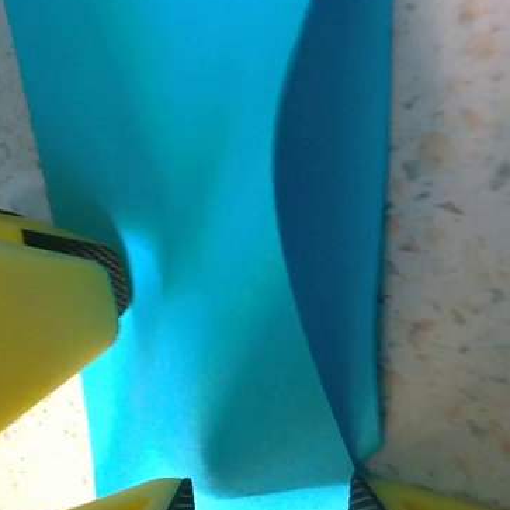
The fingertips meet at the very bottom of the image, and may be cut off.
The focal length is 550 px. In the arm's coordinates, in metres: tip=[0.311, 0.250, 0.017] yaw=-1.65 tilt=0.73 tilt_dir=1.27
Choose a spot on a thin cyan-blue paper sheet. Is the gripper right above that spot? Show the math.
Thin cyan-blue paper sheet: pixel (210, 92)
Spot straight below the gripper: (307, 479)
Error right in the picture ≈ -0.018 m
Error up in the picture ≈ 0.067 m
Picture right, in the arm's axes = (cos(yaw), sin(yaw)) = (cos(-1.65), sin(-1.65)) = (-0.079, -0.997)
Picture up, in the arm's axes = (-sin(yaw), cos(yaw)) = (0.997, -0.079)
Move = error right · picture right + error up · picture up = -0.018 · (-0.079, -0.997) + 0.067 · (0.997, -0.079) = (0.068, 0.013) m
New position = tip + move = (0.311, 0.250) + (0.068, 0.013) = (0.379, 0.263) m
Length of the move = √(0.068² + 0.013²) = 0.069 m
Lined up (within 0.02 m)? 0.069 ≥ 0.02, so no
